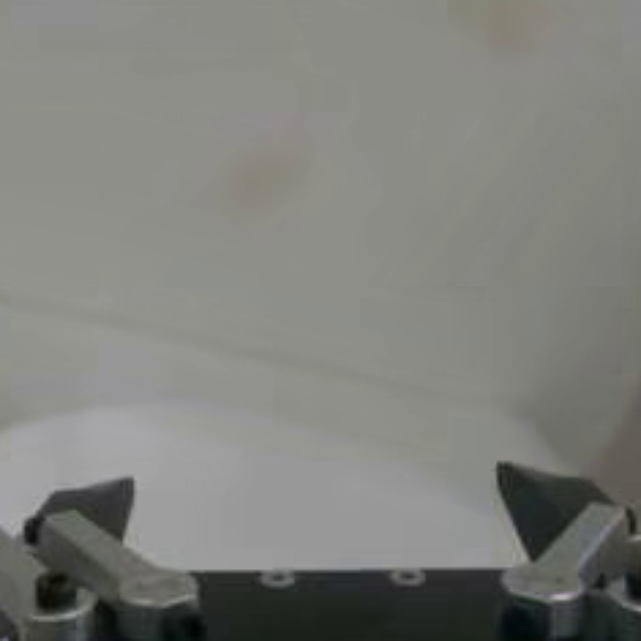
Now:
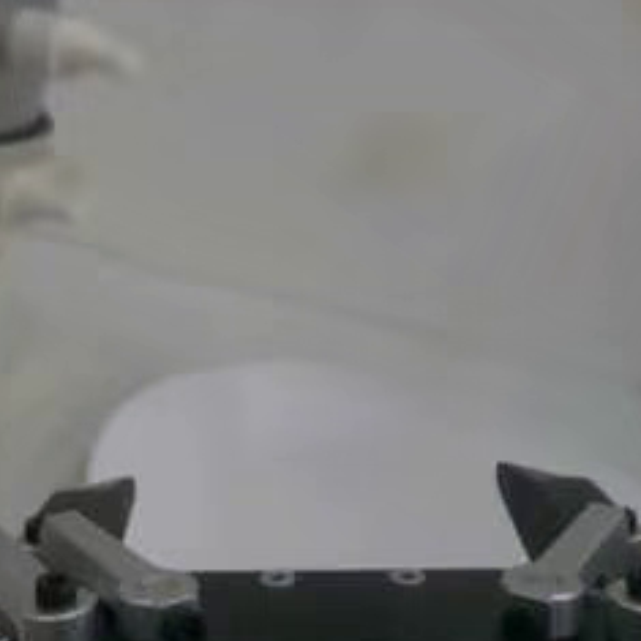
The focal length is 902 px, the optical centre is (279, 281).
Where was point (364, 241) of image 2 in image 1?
[234, 274]
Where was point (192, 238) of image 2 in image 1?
[61, 275]
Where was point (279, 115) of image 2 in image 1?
[145, 152]
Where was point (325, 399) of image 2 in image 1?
[178, 440]
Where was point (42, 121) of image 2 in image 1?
out of view
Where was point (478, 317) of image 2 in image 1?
[348, 346]
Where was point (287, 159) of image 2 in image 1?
[155, 195]
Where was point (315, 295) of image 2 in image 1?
[186, 329]
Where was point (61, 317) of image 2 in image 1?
out of view
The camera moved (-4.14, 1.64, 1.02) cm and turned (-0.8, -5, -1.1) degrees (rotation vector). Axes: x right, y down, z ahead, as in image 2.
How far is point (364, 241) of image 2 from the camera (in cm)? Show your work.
Same point in image 1: (234, 274)
Lens distortion: small
Without the rotation = (234, 274) rotated by (0.8, 5, 1.1) degrees = (313, 261)
Parallax in x = 313 − 364 = -51 px
Pixels from centre = 313 − 279 = 34 px
Depth = (focal length × move right − pixels from centre × move ahead) ÷ parallax = (902 × (-4.14) − 34 × 1.02) ÷ (-51) = (-3734.28 − 34.68) ÷ (-51) = -3768.96 ÷ (-51) = 73.9 cm
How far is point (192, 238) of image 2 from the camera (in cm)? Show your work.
Same point in image 1: (61, 275)
Lens distortion: small
Without the rotation = (61, 275) rotated by (0.8, 5, 1.1) degrees = (143, 259)
Parallax in x = 143 − 192 = -49 px
Pixels from centre = 143 − 279 = -136 px
Depth = (focal length × move right − pixels from centre × move ahead) ÷ parallax = (902 × (-4.14) − (-136) × 1.02) ÷ (-49) = (-3734.28 − (-138.72)) ÷ (-49) = -3595.56 ÷ (-49) = 73.4 cm
